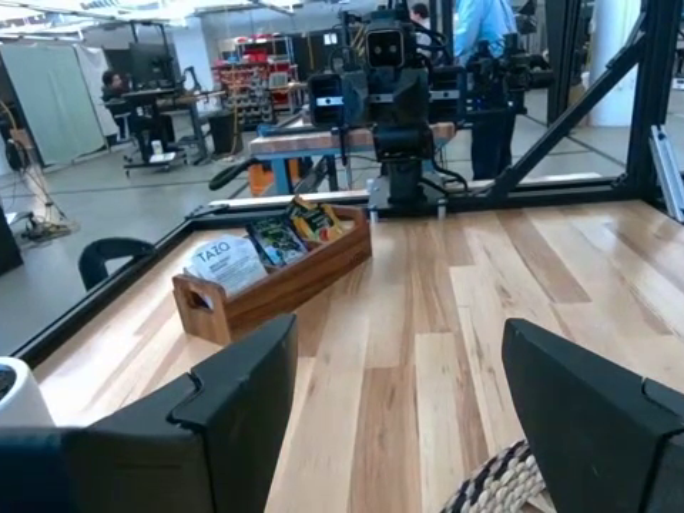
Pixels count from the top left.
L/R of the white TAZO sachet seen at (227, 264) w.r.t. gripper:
left
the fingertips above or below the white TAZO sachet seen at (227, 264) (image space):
below
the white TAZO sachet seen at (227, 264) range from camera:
458mm
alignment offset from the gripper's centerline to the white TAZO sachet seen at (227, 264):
151mm left; 105mm down
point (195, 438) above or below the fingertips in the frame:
below
